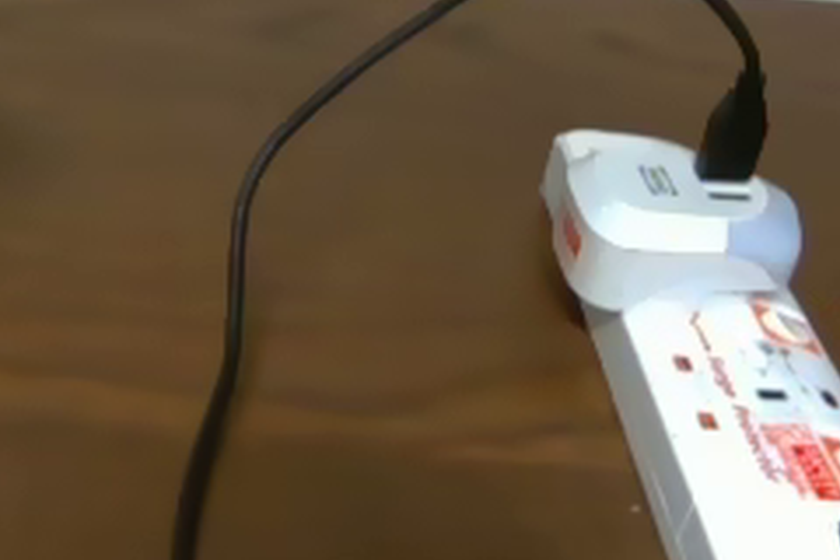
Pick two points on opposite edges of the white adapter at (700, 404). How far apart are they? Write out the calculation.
Real size ≈ 6.5 cm
Endpoints: (628, 431), (832, 357)
Apparent size = sqrt((832 - 628)^2 + (431 - 357)^2) = 217 px
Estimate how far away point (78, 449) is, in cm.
30.9
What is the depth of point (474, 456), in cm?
31.7
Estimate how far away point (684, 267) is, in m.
0.343
